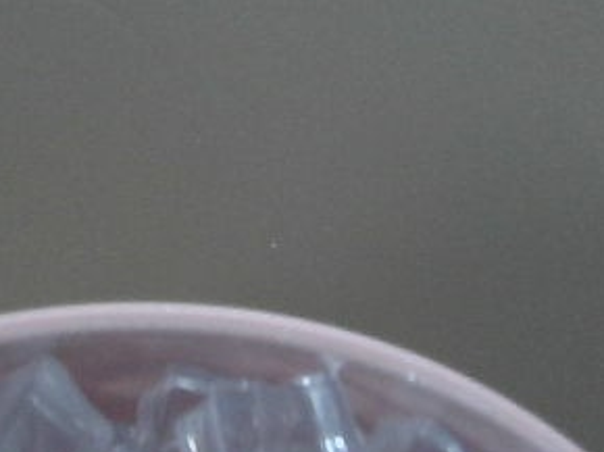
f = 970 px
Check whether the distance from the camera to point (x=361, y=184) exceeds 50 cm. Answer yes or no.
no

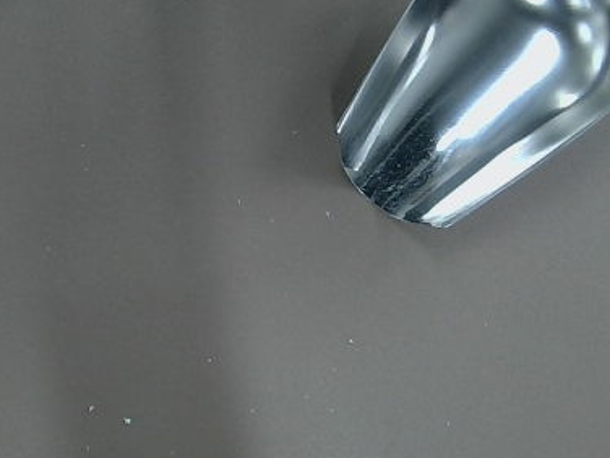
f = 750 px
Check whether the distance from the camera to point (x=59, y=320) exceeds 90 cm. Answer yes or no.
no

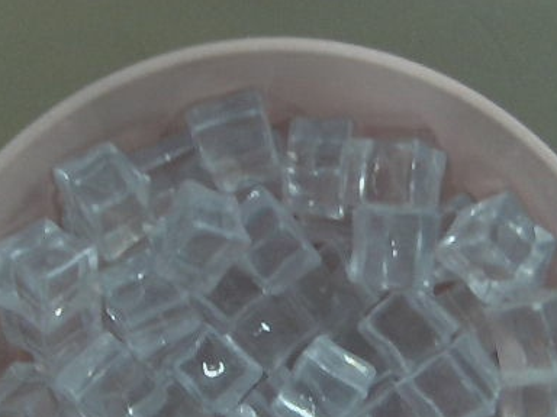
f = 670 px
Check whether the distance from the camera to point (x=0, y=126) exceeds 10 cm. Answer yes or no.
yes

